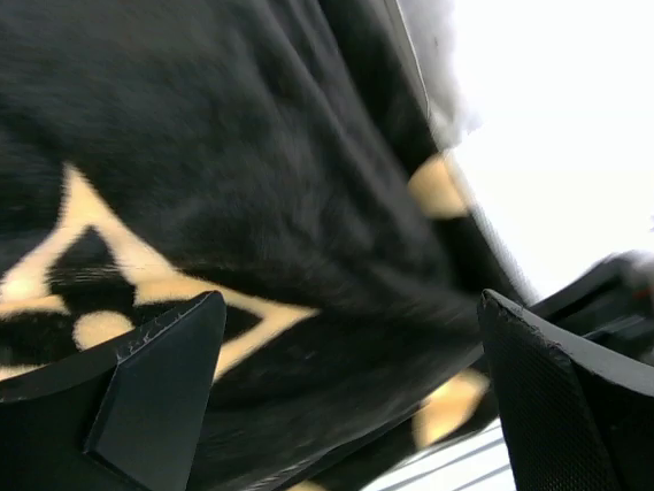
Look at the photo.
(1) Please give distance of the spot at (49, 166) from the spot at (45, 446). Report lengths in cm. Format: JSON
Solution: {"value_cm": 14.3}
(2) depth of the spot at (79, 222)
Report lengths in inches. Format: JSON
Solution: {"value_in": 7.1}
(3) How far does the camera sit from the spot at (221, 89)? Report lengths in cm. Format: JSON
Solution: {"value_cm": 21.0}
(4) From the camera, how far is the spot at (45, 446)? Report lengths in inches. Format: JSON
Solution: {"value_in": 2.6}
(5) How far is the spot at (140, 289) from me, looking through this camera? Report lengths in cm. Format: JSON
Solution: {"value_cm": 19.1}
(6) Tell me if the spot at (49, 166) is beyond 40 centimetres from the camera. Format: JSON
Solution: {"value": false}
